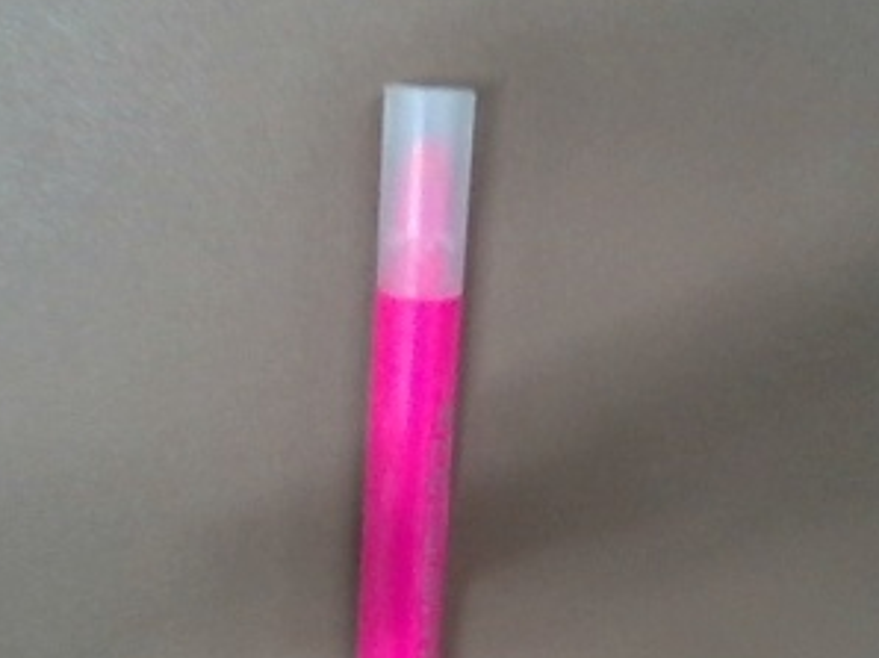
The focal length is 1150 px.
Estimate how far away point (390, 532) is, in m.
0.208
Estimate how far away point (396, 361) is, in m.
0.200
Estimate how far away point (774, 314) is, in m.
0.210
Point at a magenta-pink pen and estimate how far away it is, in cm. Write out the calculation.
Location: (423, 119)
Edges: (366, 431), (452, 436)
Span in the image = √((452 − 366)² + (436 − 431)²) = 86 px
Actual span ≈ 1.5 cm
Distance from the camera = focal length × actual span / span in the image = 1150 × 1.5 / 86 = 20.1 cm
